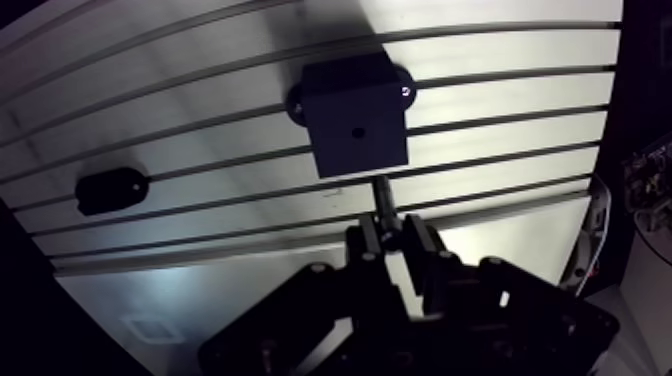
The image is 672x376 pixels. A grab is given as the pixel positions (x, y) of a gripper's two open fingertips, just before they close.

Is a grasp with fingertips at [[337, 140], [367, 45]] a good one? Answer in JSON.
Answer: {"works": false, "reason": "finger_hits_object"}

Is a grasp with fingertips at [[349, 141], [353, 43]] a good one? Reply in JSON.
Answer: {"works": false, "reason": "finger_hits_object"}

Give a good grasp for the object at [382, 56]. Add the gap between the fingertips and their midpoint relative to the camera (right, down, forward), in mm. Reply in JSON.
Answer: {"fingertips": [[300, 123], [407, 106]], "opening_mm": 90, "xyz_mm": [27, -64, 310]}

